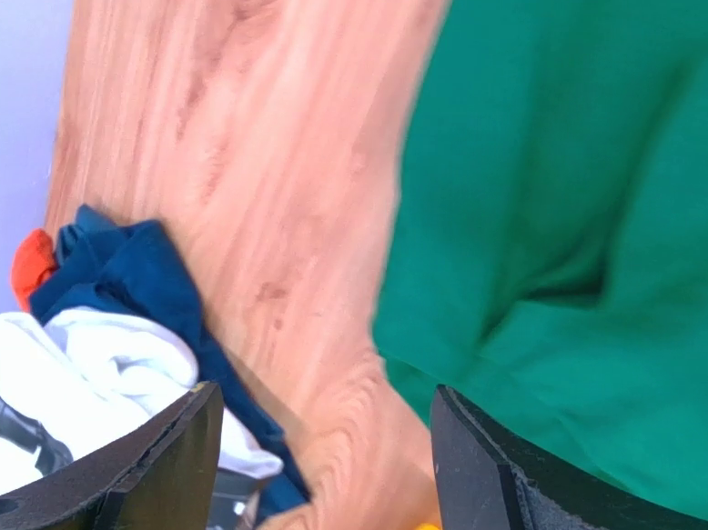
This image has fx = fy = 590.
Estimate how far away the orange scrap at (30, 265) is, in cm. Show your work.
Physical size ≈ 4.9 cm
Opposite edges: (13, 293), (50, 235)
Size in the image = √((50 − 13)² + (293 − 235)²) = 69 px
Distance from the camera = focal length × physical size / size in the image = 590 × 4.9 / 69 = 41.9 cm
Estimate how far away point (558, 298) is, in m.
0.254
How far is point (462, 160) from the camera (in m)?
0.258
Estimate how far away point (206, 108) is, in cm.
36.1
